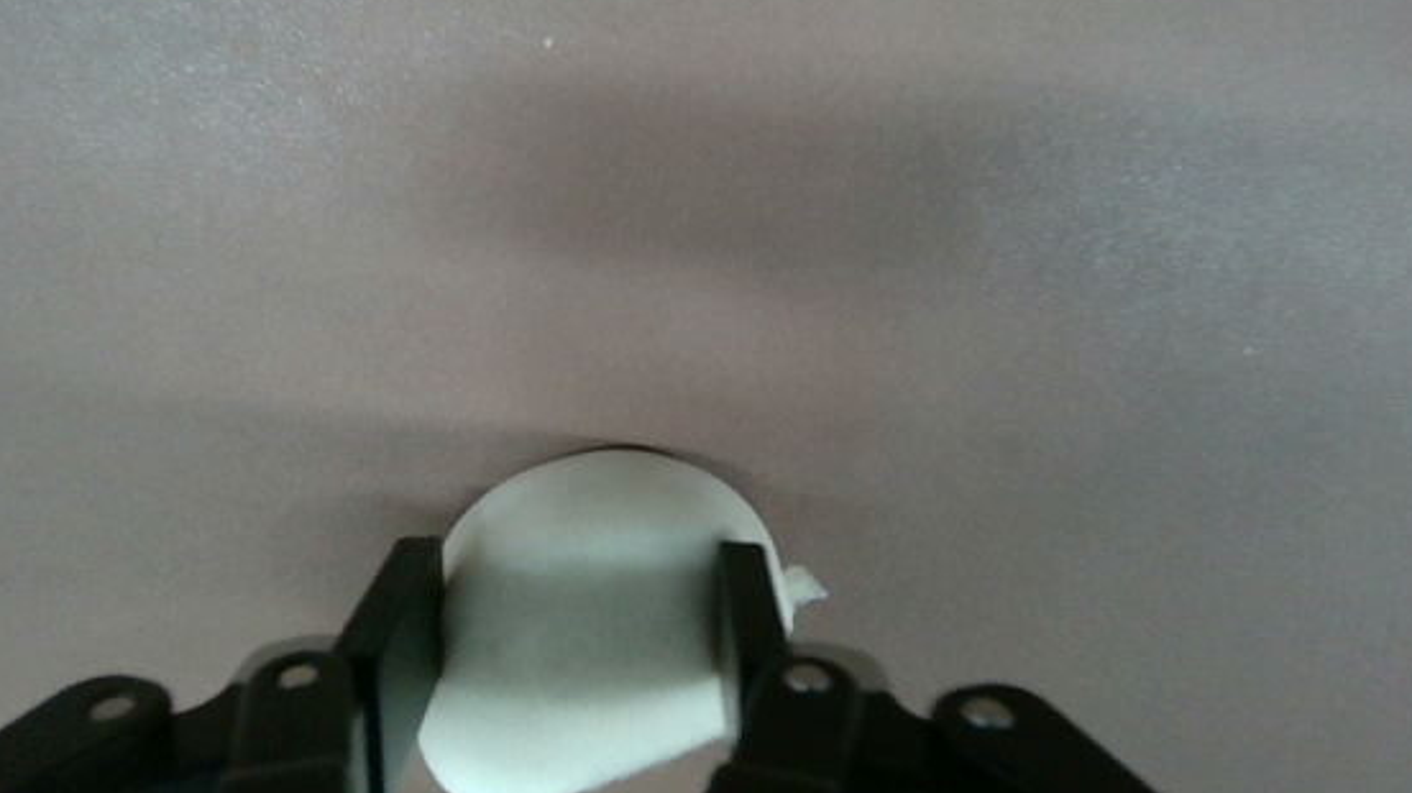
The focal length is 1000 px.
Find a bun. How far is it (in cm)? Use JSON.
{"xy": [581, 656], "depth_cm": 14.7}
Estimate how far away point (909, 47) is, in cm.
16.8
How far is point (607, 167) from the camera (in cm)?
16.8
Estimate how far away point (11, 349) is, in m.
0.168
